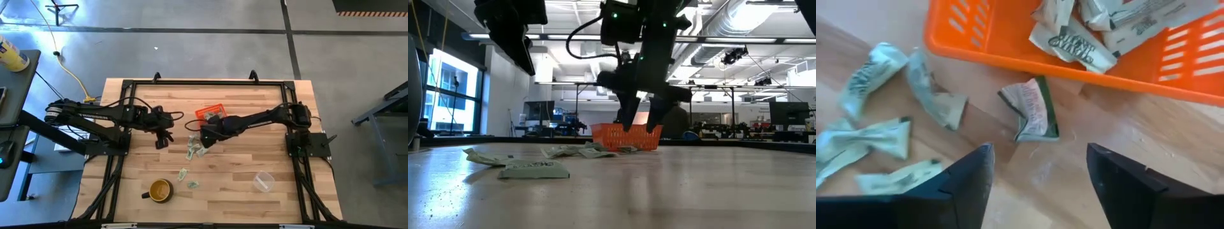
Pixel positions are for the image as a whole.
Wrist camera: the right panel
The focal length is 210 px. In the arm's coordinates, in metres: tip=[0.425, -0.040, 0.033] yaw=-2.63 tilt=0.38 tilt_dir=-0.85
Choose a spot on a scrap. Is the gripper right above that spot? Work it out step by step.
Scrap: pixel (1031, 109)
Going straight down, the gripper lands at: (1041, 141)
Error right in the picture ≈ -0.007 m
Error up in the picture ≈ 0.022 m
Picture right, in the arm's axes = (cos(yaw), sin(yaw)) = (cos(-2.63), sin(-2.63)) = (-0.872, -0.490)
Picture up, in the arm's axes = (-sin(yaw), cos(yaw)) = (0.490, -0.872)
Move = error right × picture right + error up × picture up = -0.007 × (-0.872, -0.490) + 0.022 × (0.490, -0.872) = (0.017, -0.016) m
Target = tip + move = (0.425, -0.040) + (0.017, -0.016) = (0.442, -0.056) m
Distance to move = √(0.017² + (-0.016)²) = 0.023 m
Lined up (within 0.02 m)? 0.023 ≥ 0.02, so no
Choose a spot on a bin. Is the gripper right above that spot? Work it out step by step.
Bin: pixel (1006, 44)
Going straight down, the gripper lands at: (1041, 141)
Error right in the picture ≈ -0.025 m
Error up in the picture ≈ 0.070 m
Picture right, in the arm's axes = (cos(yaw), sin(yaw)) = (cos(-2.63), sin(-2.63)) = (-0.872, -0.490)
Picture up, in the arm's axes = (-sin(yaw), cos(yaw)) = (0.490, -0.872)
Move = error right × picture right + error up × picture up = -0.025 × (-0.872, -0.490) + 0.070 × (0.490, -0.872) = (0.056, -0.049) m
Target = tip + move = (0.425, -0.040) + (0.056, -0.049) = (0.481, -0.089) m
Distance to move = √(0.056² + (-0.049)²) = 0.074 m
Lined up (within 0.02 m)? 0.074 ≥ 0.02, so no
